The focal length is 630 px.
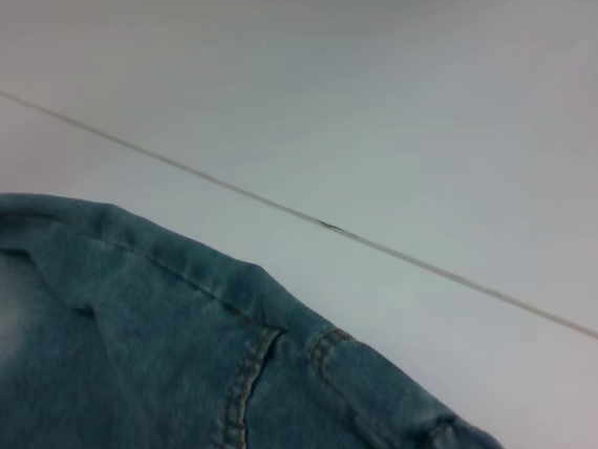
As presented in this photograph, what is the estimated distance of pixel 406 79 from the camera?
61.4 cm

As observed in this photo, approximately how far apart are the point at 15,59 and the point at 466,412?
54.6 cm

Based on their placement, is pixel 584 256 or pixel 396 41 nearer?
pixel 584 256

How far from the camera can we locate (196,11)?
0.75 m

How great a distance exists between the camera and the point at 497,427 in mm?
310

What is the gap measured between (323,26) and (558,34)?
25.8 cm

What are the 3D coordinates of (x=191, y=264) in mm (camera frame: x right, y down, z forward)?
(-61, 23, 362)

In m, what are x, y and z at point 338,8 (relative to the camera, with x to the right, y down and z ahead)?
(0.047, -0.256, 0.761)

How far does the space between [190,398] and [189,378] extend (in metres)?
0.01

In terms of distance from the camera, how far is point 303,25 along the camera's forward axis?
0.72 metres

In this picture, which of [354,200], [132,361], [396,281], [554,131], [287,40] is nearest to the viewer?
[132,361]

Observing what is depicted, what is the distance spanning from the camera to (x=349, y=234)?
0.42m

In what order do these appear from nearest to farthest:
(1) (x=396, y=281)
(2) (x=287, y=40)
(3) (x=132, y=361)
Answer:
(3) (x=132, y=361) < (1) (x=396, y=281) < (2) (x=287, y=40)

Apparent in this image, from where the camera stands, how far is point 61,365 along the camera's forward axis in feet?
1.07

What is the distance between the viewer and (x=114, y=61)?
2.079 feet

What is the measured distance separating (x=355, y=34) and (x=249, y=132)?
0.790 feet

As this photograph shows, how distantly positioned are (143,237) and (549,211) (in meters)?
0.28

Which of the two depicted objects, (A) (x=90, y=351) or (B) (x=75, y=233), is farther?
(B) (x=75, y=233)

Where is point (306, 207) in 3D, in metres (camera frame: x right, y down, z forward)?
(0.006, -0.012, 0.448)

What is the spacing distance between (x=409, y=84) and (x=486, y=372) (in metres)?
0.34

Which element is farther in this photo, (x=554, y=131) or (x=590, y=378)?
(x=554, y=131)

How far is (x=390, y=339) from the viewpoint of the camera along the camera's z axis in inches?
13.86

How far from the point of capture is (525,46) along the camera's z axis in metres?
0.68
